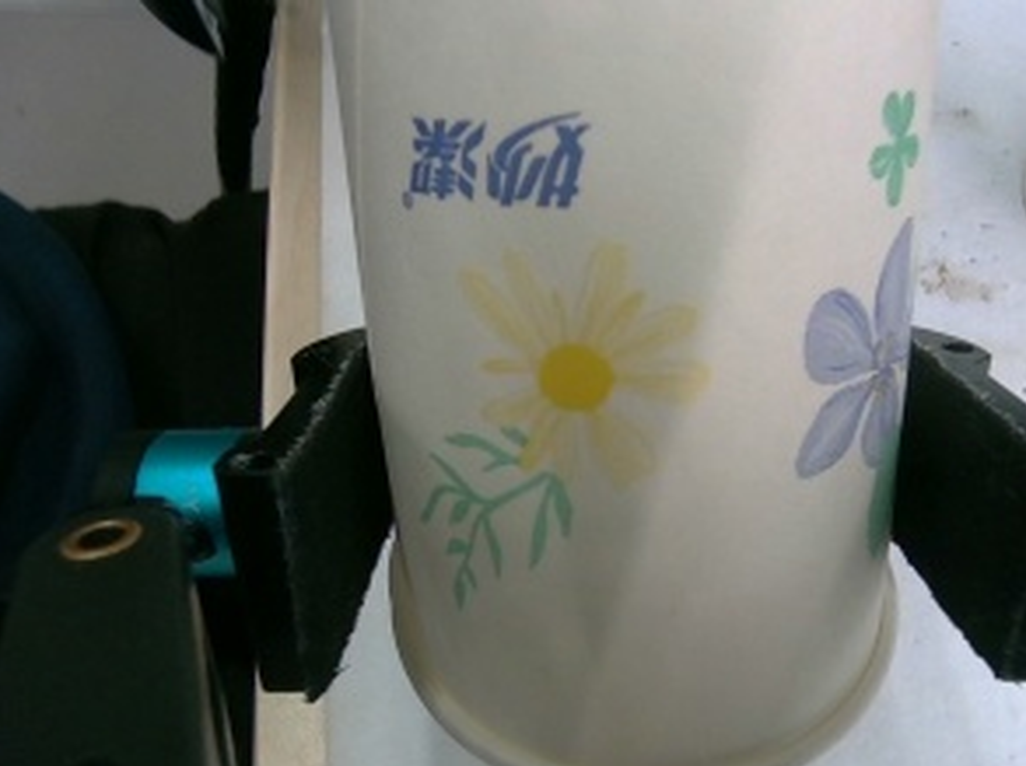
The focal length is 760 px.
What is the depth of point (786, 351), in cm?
7.5
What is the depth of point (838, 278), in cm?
7.5
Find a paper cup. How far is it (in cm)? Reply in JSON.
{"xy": [635, 166], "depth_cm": 6.7}
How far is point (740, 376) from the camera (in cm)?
7.4
